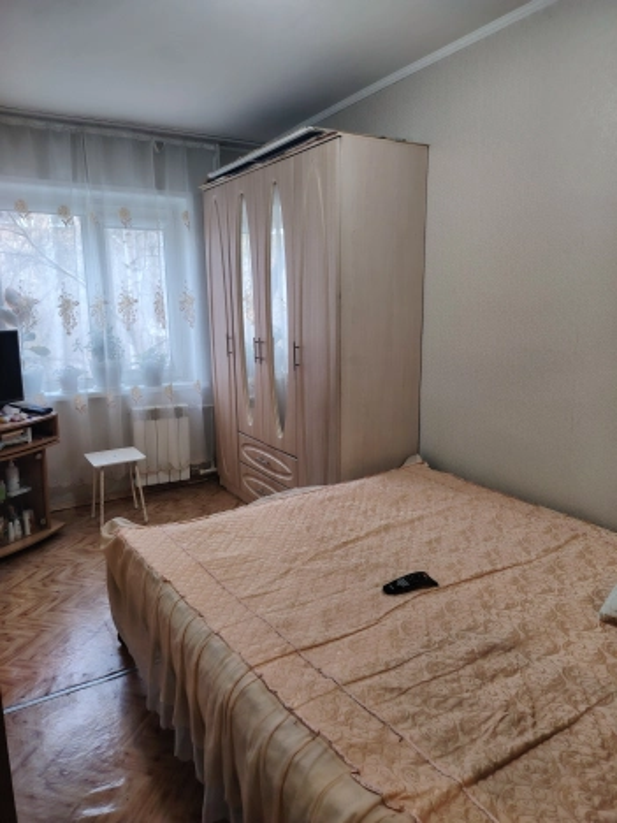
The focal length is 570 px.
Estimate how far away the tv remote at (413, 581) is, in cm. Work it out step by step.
Edge pixels: (382, 590), (435, 579)
True size ≈ 17.1 cm
Apparent size = √((435 − 382)² + (590 − 579)²) = 54 px
Distance from the camera = focal length × true size ÷ apparent size = 570 × 17.1 ÷ 54 = 180.5 cm
